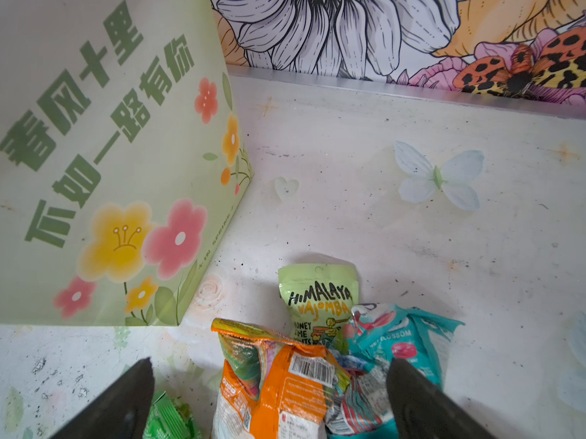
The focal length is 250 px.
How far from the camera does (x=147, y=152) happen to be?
152 millimetres

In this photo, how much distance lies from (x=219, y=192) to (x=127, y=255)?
4.09 inches

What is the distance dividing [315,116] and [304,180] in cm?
10.2

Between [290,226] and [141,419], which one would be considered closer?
[141,419]

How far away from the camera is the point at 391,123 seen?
36.0 cm

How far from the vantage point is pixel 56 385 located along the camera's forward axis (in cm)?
25.0

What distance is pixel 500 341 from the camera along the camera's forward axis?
0.841ft

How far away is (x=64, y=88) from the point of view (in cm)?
10.2

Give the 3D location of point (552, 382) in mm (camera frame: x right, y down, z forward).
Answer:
(237, 140, 242)

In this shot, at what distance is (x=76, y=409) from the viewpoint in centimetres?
24.0

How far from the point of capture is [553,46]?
12.85 inches

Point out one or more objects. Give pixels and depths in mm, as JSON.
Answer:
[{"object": "teal packet", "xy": [401, 334], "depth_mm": 207}, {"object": "pale green packet", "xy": [318, 293], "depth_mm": 253}]

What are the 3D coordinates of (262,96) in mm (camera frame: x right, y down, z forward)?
(-51, -181, 395)

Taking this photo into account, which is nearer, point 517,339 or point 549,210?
point 517,339

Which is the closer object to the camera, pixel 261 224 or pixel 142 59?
pixel 142 59

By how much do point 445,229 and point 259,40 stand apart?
373 millimetres

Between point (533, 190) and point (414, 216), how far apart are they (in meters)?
0.136

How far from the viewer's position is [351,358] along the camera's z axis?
22.0 cm
